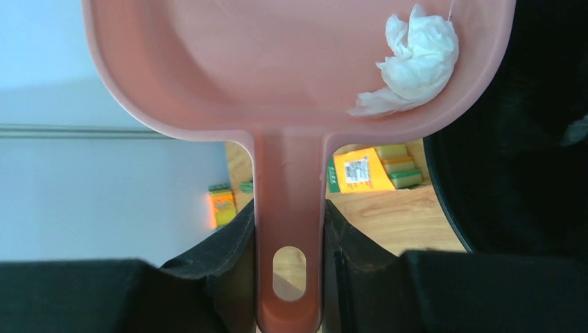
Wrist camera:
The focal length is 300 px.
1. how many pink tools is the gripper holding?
The gripper is holding one pink tool.
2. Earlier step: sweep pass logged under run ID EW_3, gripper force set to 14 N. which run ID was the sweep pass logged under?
The sweep pass was logged under run ID EW_3.
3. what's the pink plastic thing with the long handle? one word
Dustpan
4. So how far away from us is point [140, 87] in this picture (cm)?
10.8 cm.
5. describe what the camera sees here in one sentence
A gripper with dark jaws holds a pink dustpan with a crumpled white scrap on it, next to a round black container, with some orange, yellow and green items on a wooden surface behind.
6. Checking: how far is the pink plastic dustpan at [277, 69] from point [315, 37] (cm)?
1.9 cm.
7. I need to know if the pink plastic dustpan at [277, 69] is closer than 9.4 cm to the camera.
No.
